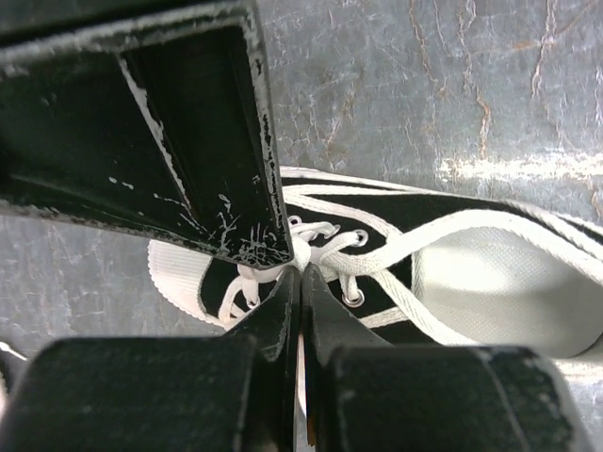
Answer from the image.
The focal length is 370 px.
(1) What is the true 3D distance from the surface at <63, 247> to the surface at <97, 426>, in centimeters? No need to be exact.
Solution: 31 cm
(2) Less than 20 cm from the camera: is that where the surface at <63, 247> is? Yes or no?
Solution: no
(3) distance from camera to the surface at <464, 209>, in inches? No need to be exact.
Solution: 6 in
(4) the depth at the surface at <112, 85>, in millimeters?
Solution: 68 mm
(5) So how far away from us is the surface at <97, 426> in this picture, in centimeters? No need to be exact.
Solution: 3 cm
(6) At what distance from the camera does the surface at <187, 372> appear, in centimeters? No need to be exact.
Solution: 3 cm
